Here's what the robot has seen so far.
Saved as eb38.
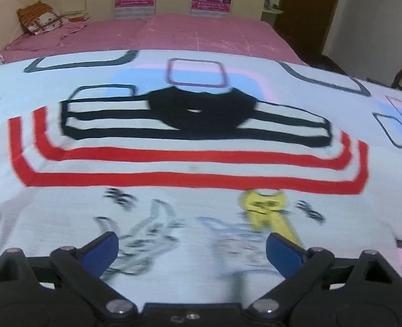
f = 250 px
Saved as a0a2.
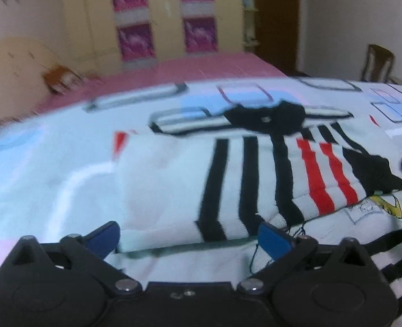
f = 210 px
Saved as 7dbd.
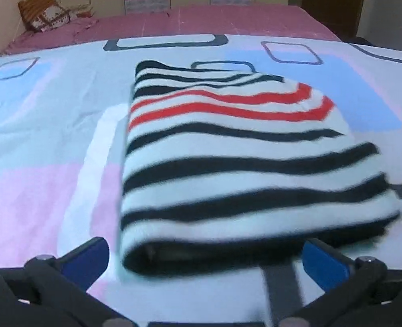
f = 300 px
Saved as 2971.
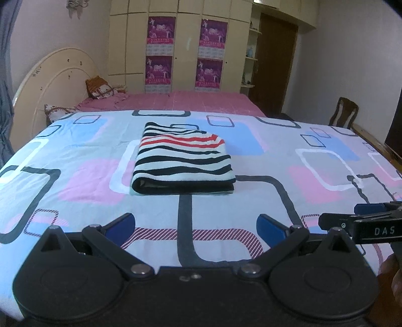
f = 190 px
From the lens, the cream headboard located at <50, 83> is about 92.9cm away.
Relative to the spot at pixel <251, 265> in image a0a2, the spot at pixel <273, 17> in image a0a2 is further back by 225.6cm.
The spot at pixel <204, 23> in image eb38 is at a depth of 150.8cm.
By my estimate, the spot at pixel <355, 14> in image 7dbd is 281.0cm from the camera.
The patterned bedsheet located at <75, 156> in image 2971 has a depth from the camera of 41.4cm.
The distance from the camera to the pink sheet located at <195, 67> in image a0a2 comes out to 149.6cm.
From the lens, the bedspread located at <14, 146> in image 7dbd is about 28.0cm away.
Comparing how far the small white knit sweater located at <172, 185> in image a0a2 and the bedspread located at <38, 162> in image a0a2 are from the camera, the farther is the bedspread.
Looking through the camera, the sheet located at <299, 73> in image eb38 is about 49.0cm away.
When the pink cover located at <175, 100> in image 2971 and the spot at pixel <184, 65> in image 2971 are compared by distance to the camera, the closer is the pink cover located at <175, 100> in image 2971.
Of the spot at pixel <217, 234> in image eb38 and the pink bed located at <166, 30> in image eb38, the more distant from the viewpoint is the pink bed located at <166, 30> in image eb38.
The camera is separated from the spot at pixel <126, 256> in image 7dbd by 17.4cm.
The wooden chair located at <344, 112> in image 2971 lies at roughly 188.5cm from the camera.
